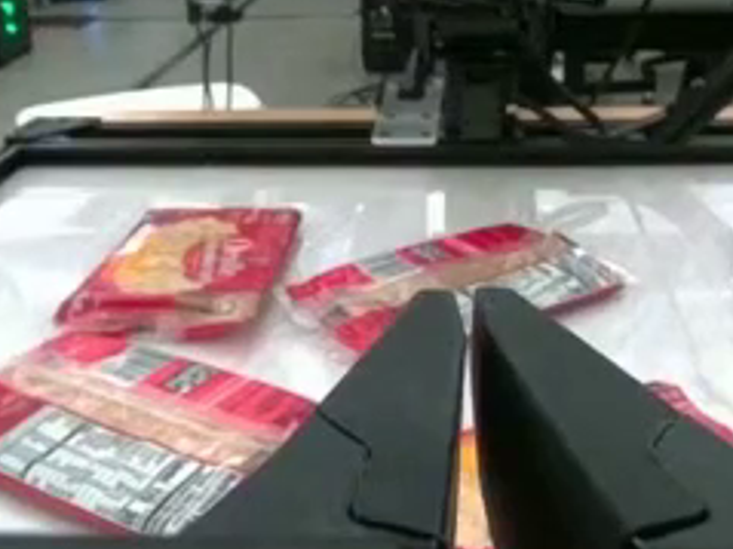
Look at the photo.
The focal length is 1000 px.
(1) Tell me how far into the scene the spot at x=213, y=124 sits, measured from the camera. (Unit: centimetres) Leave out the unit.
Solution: 82
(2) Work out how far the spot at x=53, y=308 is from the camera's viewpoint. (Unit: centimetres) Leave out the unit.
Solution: 54
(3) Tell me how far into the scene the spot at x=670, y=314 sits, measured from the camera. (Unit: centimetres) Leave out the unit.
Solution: 51
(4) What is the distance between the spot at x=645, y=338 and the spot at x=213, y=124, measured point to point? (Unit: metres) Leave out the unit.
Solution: 0.45
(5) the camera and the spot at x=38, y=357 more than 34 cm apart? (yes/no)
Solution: yes
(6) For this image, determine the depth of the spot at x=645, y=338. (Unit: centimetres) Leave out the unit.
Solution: 49
